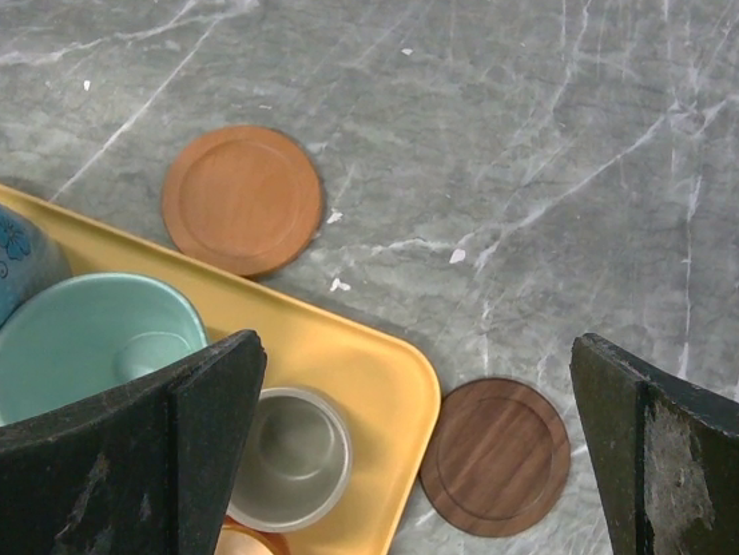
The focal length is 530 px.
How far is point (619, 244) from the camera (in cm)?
33.2
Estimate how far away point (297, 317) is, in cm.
30.2
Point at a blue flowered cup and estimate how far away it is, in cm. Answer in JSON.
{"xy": [32, 262], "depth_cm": 24.1}
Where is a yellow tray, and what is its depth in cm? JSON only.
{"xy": [377, 376], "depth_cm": 30.4}
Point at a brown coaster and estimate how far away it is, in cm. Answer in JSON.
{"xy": [499, 459], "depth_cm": 30.6}
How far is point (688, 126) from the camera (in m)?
0.346
